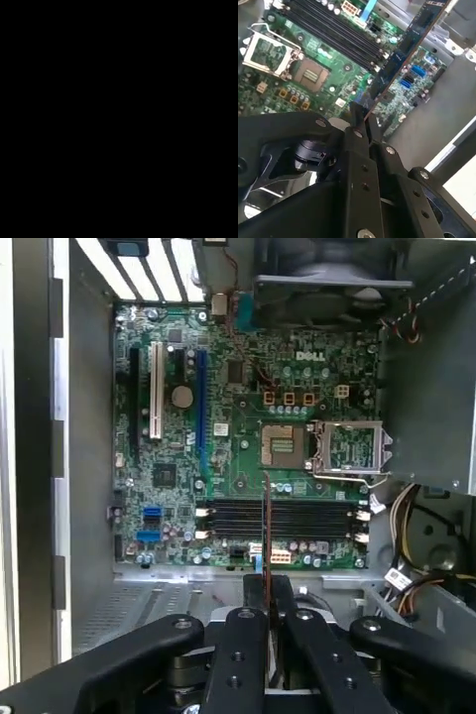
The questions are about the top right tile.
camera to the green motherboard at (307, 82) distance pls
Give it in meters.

0.362 m

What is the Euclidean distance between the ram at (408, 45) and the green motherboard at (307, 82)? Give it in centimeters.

24.1 cm

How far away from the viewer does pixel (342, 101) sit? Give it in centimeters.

38.0 cm

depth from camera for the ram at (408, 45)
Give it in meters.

0.144 m

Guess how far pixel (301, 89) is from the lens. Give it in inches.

14.5 in

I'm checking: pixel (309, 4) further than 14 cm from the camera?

yes

